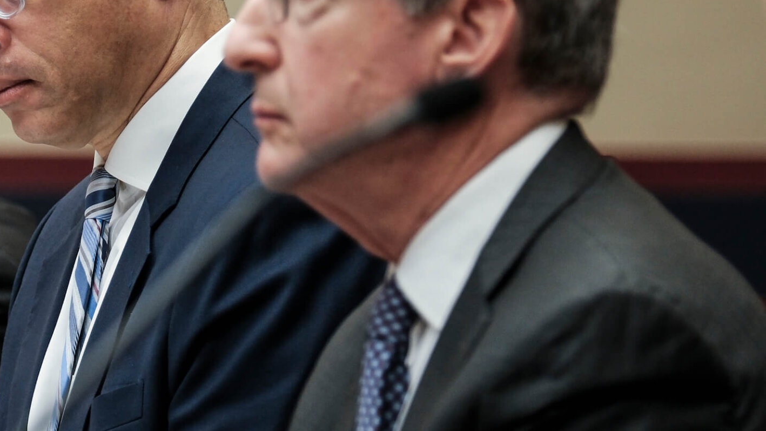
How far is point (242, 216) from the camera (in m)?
3.638
